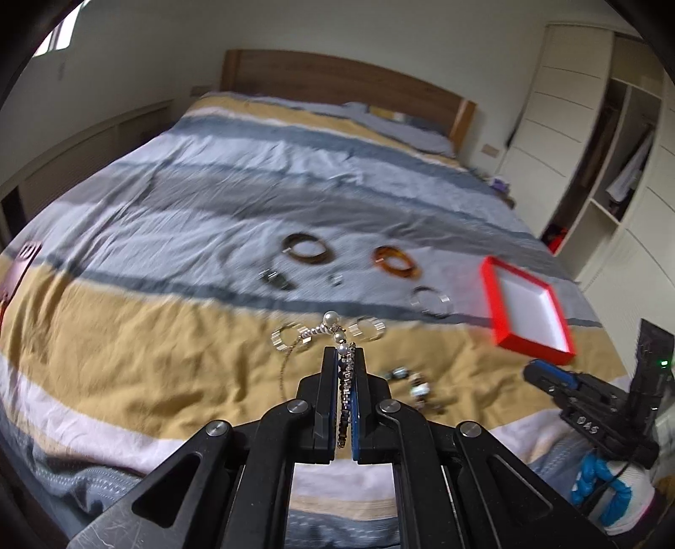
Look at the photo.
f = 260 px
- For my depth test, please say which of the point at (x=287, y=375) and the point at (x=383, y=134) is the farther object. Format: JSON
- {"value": "point at (x=383, y=134)"}
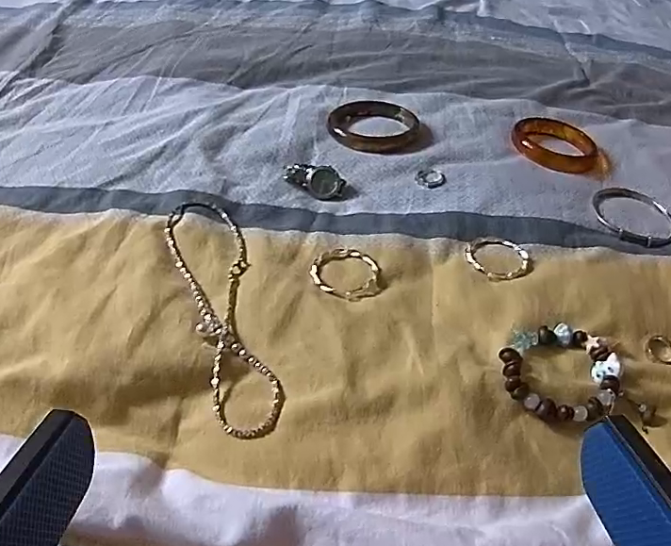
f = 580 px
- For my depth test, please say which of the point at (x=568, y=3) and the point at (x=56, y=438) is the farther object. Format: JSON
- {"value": "point at (x=568, y=3)"}
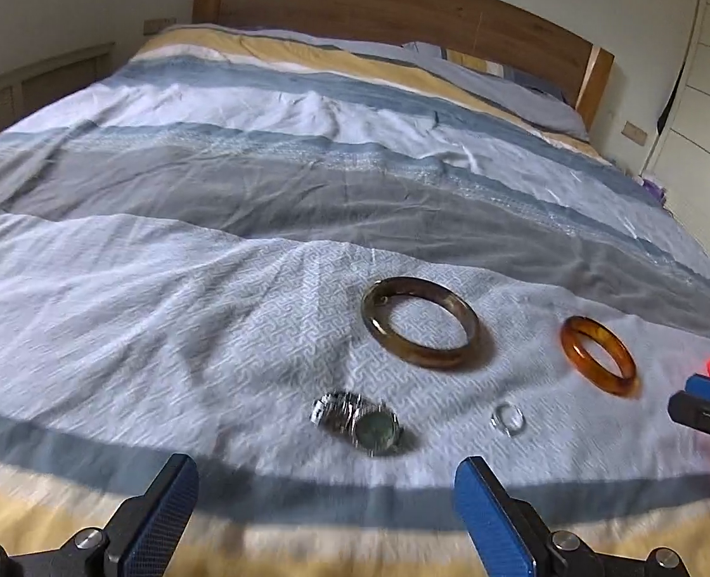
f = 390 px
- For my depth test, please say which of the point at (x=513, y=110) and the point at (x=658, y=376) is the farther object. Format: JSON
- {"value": "point at (x=513, y=110)"}
